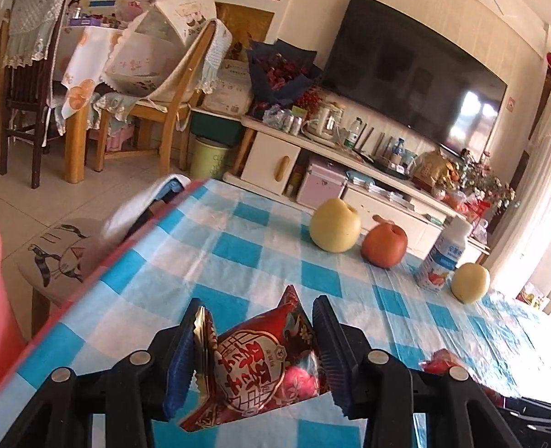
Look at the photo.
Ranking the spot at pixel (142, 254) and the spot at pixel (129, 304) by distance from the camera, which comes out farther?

The spot at pixel (142, 254)

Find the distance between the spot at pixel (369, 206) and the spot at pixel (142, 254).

Approx. 1.40 m

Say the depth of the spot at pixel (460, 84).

Approx. 1.35 m

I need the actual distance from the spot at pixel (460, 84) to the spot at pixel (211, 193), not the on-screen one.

Approx. 1.80 m

